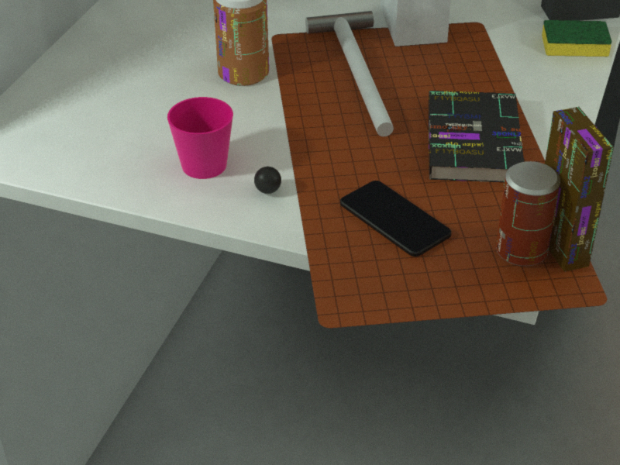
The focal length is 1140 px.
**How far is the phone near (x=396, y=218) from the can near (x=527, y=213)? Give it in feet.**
approx. 0.6 feet

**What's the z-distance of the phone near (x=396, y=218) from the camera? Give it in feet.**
approx. 4.9 feet

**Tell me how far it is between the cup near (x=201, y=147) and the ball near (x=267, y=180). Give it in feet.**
approx. 0.3 feet

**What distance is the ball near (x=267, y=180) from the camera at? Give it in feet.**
approx. 5.0 feet

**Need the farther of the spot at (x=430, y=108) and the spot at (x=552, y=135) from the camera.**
the spot at (x=430, y=108)

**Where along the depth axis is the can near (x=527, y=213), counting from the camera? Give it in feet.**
approx. 4.5 feet

